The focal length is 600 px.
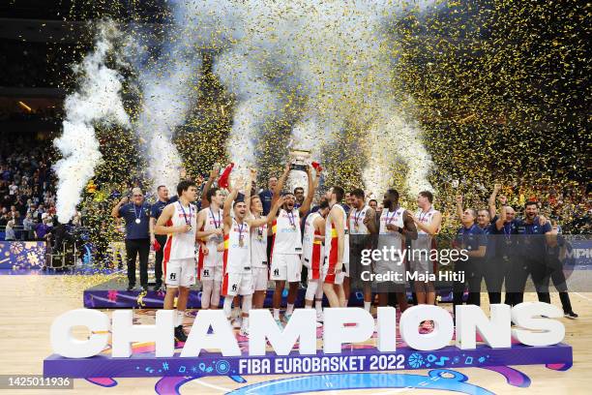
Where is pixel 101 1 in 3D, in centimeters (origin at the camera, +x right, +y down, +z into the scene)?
(-664, -667, 2028)

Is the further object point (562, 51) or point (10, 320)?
point (562, 51)

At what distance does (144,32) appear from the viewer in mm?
20375

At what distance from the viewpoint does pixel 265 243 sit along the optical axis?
7473mm

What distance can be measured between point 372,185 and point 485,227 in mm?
11573

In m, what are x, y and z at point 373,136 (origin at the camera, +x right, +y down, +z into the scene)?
(2.43, -1.92, 18.62)

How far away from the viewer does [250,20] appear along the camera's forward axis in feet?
59.0

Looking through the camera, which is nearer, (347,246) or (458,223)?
(347,246)

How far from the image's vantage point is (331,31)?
15.7m

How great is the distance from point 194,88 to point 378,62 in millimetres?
7339

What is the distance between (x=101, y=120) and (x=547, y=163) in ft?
51.8

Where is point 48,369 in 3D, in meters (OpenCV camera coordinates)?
(-2.27, 1.57, 5.46)

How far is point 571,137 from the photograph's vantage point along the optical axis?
2134 centimetres

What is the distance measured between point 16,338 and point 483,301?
24.5 feet

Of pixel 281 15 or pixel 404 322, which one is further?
pixel 281 15

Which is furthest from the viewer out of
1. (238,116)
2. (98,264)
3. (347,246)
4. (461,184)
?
(238,116)

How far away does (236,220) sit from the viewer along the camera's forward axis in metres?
6.95

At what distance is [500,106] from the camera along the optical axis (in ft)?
61.7

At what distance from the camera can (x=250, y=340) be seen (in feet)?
18.7

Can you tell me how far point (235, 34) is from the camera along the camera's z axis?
18938mm

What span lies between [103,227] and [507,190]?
11.7 m

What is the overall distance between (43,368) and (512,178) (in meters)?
17.8

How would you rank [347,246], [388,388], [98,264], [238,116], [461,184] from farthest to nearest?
[238,116] > [461,184] > [98,264] > [347,246] > [388,388]
